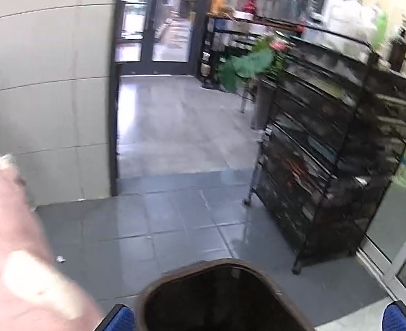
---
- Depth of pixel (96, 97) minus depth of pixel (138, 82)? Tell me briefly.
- Just about -268 centimetres.
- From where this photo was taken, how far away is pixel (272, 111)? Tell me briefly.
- About 130 centimetres from the camera.
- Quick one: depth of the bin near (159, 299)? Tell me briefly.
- About 41 centimetres from the camera.
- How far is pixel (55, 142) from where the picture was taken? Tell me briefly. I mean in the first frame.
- Somewhere near 124 centimetres.
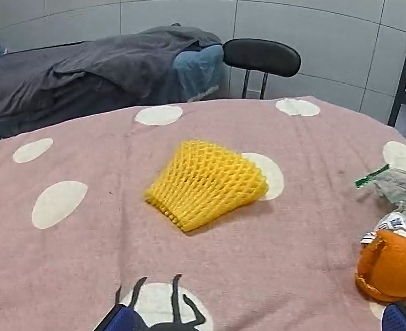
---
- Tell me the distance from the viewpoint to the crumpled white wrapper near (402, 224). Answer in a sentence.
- It's roughly 23 centimetres from the lens.
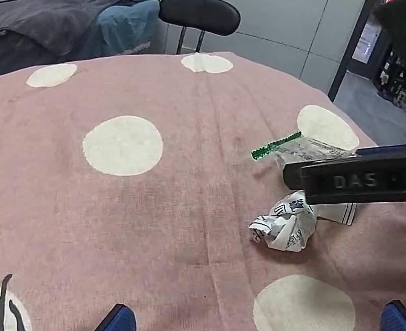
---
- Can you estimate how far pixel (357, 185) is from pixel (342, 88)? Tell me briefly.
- roughly 356 centimetres
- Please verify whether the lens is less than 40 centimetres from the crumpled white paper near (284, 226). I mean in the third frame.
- yes
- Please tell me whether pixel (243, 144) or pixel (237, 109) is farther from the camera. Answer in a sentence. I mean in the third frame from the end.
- Pixel (237, 109) is the more distant one.
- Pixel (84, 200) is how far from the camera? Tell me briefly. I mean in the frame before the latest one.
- 29 centimetres or so.
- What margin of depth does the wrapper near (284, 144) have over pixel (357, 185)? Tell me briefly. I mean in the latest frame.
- Around 15 centimetres deeper.
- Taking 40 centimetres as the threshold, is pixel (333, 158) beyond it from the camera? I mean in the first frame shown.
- yes
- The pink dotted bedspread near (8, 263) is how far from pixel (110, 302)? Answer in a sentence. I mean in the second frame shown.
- They're about 12 centimetres apart.
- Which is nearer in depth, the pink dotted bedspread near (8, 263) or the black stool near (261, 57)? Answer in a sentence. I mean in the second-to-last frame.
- It looks like the pink dotted bedspread is nearer.
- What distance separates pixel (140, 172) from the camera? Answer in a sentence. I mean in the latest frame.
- Its depth is about 24 centimetres.
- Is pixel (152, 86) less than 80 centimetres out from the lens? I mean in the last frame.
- yes
